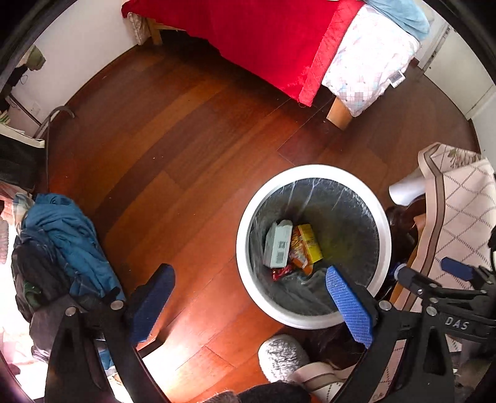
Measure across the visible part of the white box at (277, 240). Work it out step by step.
Actual size ≈ 10.7 cm
Endpoints: (274, 268), (280, 222)
Size in the image = √((280 - 274)² + (268 - 222)²) = 46 px
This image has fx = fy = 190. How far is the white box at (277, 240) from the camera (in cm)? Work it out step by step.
Depth = focal length · actual size / size in the image = 190 · 10.7 / 46 = 44.2 cm
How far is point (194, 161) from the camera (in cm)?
59.7
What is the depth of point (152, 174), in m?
0.584
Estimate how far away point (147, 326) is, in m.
0.068
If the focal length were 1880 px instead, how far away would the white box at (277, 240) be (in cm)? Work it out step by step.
Depth = focal length · actual size / size in the image = 1880 · 10.7 / 46 = 437.3 cm
